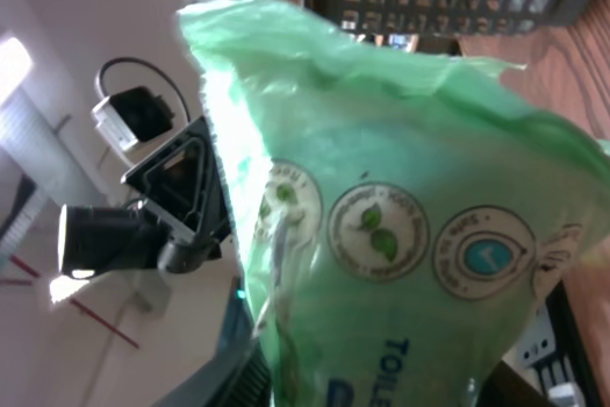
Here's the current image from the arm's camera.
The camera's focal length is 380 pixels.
The teal packet is located 4.6 cm from the end effector's fingertips.
